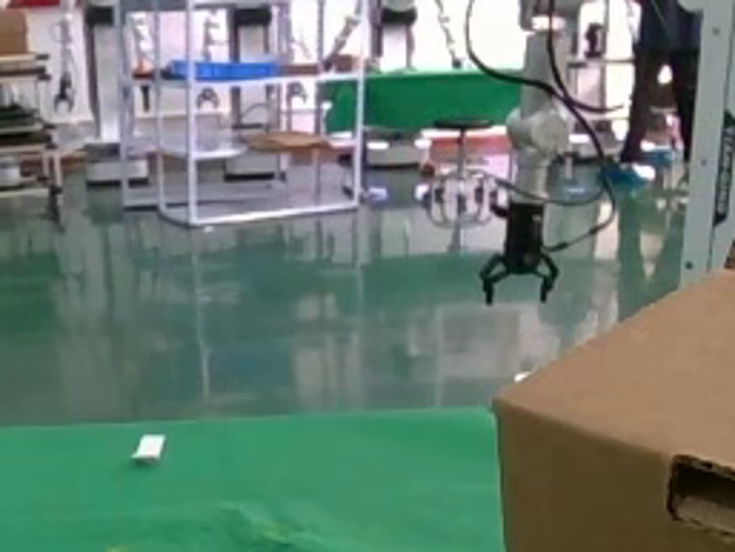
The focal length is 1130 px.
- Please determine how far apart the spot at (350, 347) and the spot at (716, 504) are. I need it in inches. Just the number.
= 134.6
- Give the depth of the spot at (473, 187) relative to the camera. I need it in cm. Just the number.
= 506.1
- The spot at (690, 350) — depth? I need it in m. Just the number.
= 0.274
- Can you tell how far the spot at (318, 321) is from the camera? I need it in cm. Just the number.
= 388.5
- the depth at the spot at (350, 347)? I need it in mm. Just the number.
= 3641
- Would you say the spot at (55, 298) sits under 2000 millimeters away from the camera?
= no
